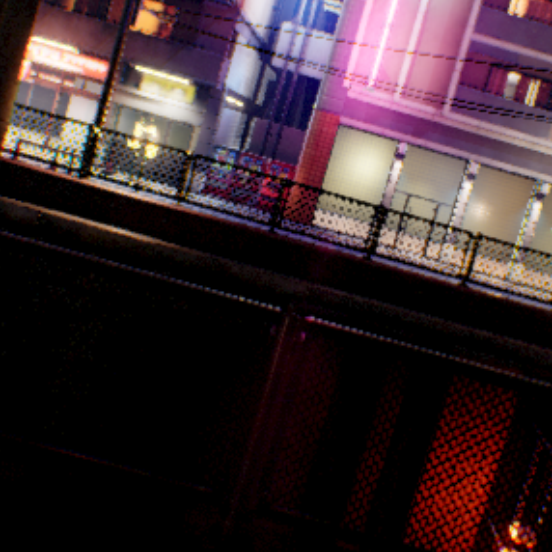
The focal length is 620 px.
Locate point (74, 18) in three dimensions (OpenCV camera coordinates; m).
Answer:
(-7.43, -9.68, 22.69)

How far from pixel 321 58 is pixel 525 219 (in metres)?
11.8

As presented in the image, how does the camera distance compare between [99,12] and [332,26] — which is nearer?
[99,12]

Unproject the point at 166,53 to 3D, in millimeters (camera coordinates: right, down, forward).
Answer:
(-4018, -8417, 22611)

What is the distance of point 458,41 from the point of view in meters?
22.2

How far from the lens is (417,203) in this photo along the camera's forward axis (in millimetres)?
30994

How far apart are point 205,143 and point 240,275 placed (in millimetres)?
11693

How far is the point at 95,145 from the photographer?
47.7 feet

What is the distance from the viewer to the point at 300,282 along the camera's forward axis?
1373cm

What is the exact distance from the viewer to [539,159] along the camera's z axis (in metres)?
22.8

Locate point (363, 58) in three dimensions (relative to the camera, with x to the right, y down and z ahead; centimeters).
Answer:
(342, -846, 2270)

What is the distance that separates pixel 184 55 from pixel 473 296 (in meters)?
14.7

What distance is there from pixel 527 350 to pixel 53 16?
2012cm

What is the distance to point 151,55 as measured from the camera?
2269cm

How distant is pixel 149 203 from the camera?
553 inches

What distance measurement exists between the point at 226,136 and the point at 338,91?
639 centimetres

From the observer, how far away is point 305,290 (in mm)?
13722

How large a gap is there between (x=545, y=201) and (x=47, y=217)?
25.0 m

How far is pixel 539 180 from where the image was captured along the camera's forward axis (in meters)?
23.1
